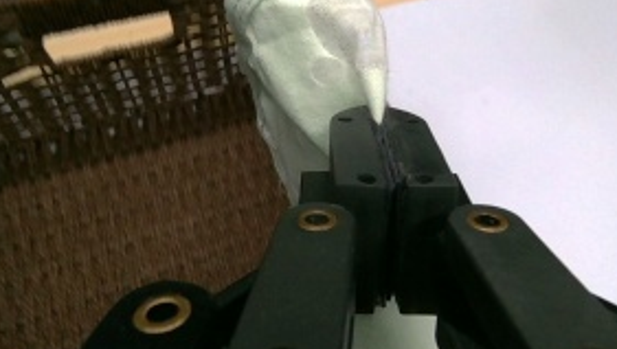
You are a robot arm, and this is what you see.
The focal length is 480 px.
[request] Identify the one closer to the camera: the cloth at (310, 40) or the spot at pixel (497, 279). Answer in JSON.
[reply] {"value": "spot at pixel (497, 279)"}
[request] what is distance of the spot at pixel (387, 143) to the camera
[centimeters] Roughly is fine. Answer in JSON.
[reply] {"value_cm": 10}
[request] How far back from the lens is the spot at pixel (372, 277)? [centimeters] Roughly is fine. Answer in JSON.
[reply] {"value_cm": 9}
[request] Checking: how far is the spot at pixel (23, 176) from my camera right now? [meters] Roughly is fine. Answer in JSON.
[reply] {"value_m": 0.35}
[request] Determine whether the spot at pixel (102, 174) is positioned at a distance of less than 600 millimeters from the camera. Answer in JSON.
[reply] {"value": true}
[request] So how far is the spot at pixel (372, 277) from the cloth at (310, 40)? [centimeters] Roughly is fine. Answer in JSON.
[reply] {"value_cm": 7}
